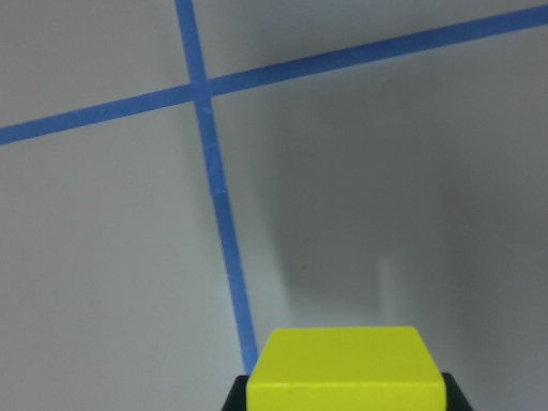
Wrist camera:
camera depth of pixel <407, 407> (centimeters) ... 12.2
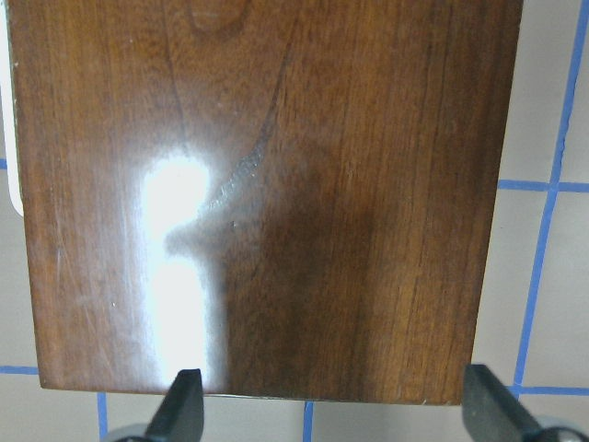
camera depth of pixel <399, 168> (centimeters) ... 22.9
